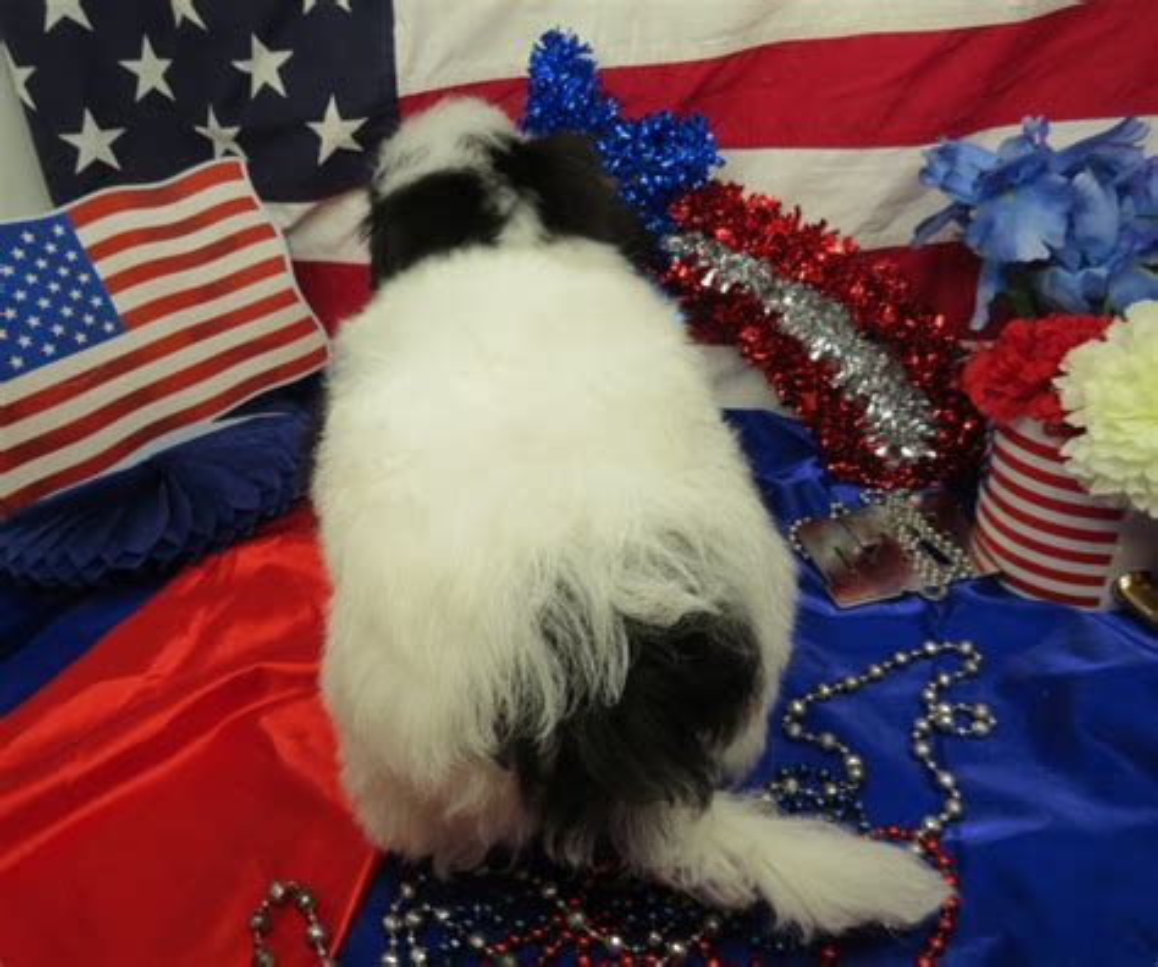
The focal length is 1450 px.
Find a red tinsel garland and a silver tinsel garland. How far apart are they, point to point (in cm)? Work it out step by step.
Red tinsel garland: at (866, 311), depth ≈ 80.3 cm
Silver tinsel garland: at (826, 345), depth ≈ 81.7 cm
Offset in the image plane ≈ 2.6 cm
Depth offset = 81.7 − 80.3 = 1.4 cm
Distance = √(offset in the image plane² + depth offset²) = √(2.6² + 1.4²) = 3.0 cm
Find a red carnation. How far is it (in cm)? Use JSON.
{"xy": [1027, 367], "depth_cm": 70.6}
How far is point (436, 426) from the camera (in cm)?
57.1
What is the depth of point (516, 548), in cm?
53.0
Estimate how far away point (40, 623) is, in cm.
77.0
